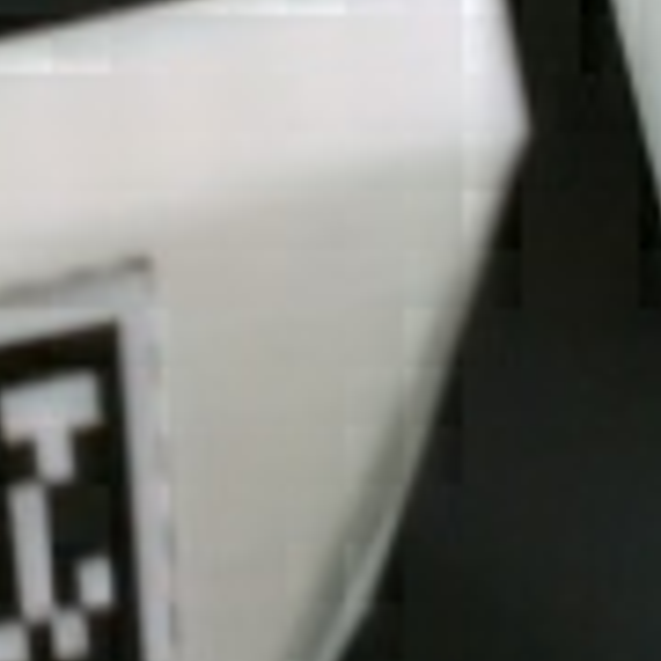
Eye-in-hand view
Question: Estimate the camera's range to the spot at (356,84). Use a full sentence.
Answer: The spot at (356,84) has a depth from the camera of 89mm.

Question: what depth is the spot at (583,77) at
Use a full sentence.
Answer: In this image, the depth of the spot at (583,77) is roughly 206mm.

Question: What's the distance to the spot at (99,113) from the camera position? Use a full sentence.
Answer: The spot at (99,113) has a depth from the camera of 87mm.

